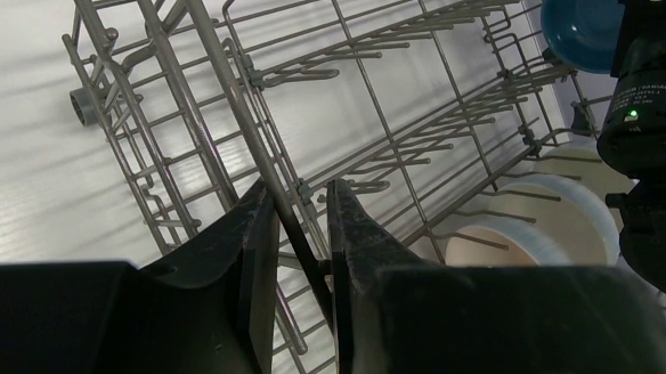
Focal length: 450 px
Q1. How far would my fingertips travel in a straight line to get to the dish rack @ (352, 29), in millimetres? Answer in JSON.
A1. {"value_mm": 324}

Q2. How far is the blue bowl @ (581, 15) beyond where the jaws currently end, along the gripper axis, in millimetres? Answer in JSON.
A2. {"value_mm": 268}

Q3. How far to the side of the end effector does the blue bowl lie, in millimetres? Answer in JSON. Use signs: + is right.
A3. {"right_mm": 248}

